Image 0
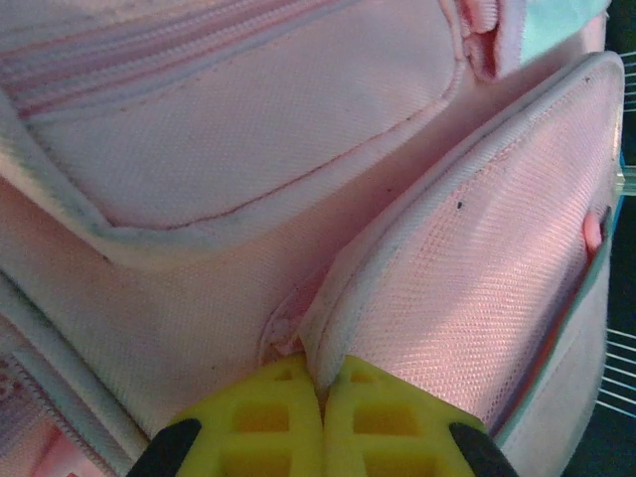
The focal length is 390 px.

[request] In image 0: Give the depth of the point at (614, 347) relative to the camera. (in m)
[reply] 0.585 m from the camera.
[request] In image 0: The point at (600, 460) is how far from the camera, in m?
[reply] 0.553 m.
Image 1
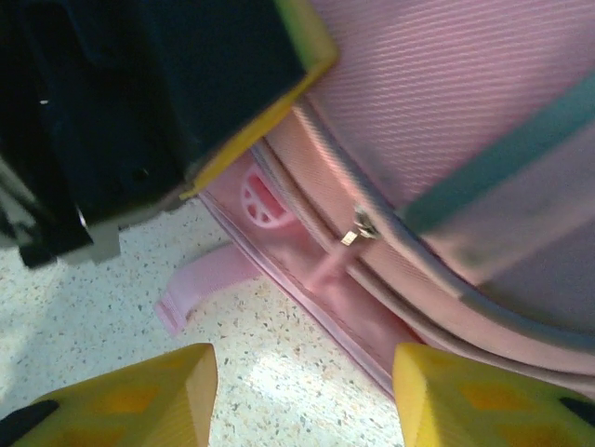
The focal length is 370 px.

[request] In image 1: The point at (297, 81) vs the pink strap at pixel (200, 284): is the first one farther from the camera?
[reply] no
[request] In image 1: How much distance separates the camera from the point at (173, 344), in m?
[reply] 0.232 m from the camera.
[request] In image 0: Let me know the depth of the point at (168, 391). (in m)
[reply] That's 0.087 m.
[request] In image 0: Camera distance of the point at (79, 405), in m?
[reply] About 0.077 m from the camera.
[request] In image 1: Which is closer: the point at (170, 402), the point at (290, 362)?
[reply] The point at (170, 402) is in front.
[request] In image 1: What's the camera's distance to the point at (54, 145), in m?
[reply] The point at (54, 145) sits about 0.067 m away.
